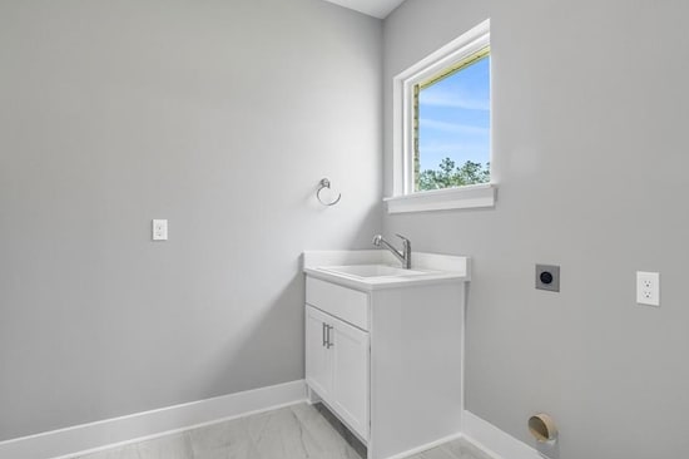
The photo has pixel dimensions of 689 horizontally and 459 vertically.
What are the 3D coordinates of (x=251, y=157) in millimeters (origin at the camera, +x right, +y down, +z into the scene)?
(-552, -431, 2349)

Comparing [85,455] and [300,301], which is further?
[300,301]

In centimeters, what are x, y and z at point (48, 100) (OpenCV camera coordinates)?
(-139, -61, 189)

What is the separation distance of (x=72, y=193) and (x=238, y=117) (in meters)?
0.92

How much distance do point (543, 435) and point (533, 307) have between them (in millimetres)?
507

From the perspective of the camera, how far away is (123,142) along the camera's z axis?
204 cm

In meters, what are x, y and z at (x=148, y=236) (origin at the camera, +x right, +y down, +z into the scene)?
(-1.03, 0.03, 2.11)

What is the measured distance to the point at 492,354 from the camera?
1.89m

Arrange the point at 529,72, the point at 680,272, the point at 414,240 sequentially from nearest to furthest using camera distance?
the point at 680,272 → the point at 529,72 → the point at 414,240

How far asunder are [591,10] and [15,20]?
2478mm

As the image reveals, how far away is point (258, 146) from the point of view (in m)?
2.37

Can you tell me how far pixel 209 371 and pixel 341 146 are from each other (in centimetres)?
158

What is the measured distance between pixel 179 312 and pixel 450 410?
152 cm

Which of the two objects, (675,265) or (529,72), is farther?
(529,72)

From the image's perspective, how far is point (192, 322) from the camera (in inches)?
87.5

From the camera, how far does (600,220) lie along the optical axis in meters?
1.42

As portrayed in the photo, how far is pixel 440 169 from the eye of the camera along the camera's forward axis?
244 centimetres

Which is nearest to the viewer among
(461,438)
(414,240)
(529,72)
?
(529,72)

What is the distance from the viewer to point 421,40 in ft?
7.78

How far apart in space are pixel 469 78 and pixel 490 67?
1.00ft

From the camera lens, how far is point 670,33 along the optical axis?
47.1 inches

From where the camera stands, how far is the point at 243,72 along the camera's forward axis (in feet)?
7.64

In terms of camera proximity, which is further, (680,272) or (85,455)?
(85,455)
